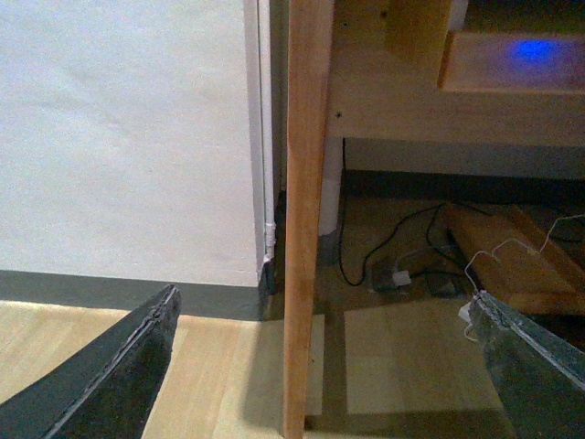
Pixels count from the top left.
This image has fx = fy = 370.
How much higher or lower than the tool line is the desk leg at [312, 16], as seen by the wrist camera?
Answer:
up by 0.069 metres
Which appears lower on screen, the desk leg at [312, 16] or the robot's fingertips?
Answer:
the robot's fingertips
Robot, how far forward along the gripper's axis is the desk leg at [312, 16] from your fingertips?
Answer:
0.257 metres
